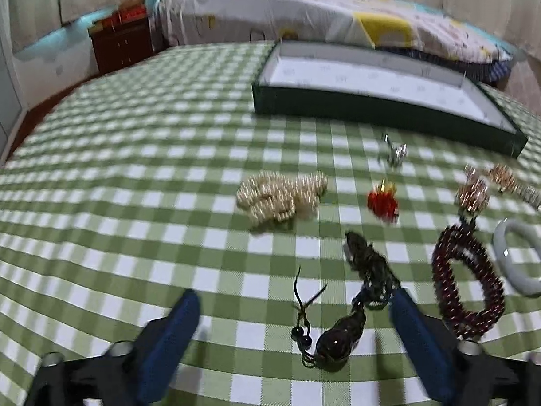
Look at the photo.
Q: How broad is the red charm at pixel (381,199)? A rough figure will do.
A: 21 mm.
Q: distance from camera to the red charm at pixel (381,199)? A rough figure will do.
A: 180 mm.
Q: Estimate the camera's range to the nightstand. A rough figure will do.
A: 1352 mm.
